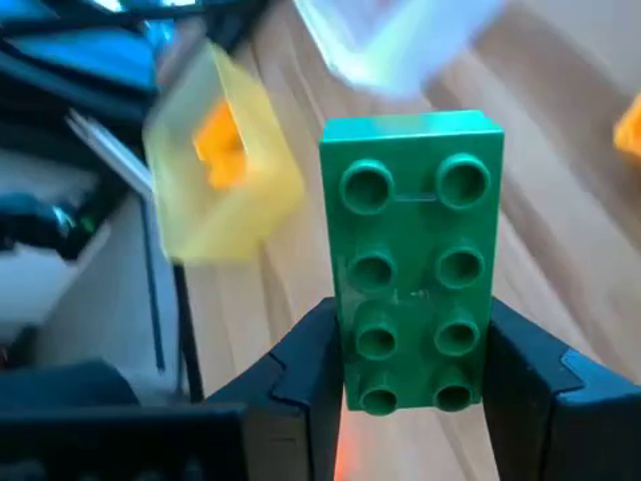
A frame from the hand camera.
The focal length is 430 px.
- which farther the point at column 351, row 321 vs the point at column 578, row 311: point at column 578, row 311
- which farther the point at column 70, row 96 vs the point at column 135, row 362: point at column 135, row 362
- which farther the point at column 602, row 306 vs the point at column 152, row 344: point at column 152, row 344
- Distance (the point at column 135, row 362, the point at column 70, row 96) (centimeters): 209.2
